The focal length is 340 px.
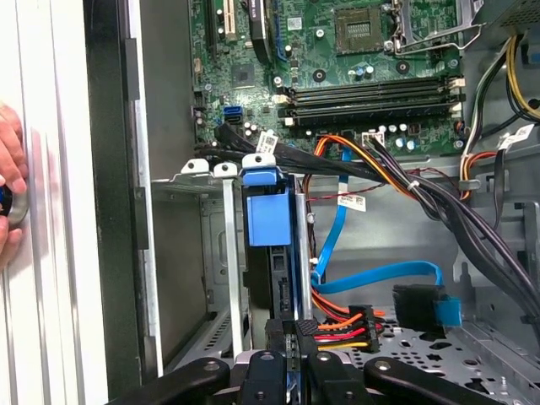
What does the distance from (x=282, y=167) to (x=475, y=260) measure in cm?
14.0

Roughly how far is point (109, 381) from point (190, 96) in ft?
0.773

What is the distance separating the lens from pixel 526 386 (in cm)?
18.3

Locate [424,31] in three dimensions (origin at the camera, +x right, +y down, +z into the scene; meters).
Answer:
(0.142, -0.158, 0.300)

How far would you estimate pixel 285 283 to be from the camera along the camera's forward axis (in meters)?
0.179

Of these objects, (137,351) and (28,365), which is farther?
(28,365)

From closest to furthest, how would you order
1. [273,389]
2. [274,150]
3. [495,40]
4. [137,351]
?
[273,389] → [137,351] → [274,150] → [495,40]

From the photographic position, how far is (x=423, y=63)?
30.1 cm

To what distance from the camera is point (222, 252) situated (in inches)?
13.08

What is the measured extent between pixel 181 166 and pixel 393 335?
0.222 meters

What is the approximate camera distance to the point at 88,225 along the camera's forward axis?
0.356m

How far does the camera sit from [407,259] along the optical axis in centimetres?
32.2

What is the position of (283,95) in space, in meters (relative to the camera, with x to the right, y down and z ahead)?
(0.014, -0.098, 0.297)

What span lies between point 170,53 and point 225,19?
0.076 meters

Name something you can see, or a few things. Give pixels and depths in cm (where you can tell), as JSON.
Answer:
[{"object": "drive cage", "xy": [227, 252]}, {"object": "disk", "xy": [272, 261], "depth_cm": 17.9}, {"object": "blue data cable", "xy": [380, 271]}]

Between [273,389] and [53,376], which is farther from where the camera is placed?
[53,376]

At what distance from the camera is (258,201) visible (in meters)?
0.174

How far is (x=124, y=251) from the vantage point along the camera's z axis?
0.165m
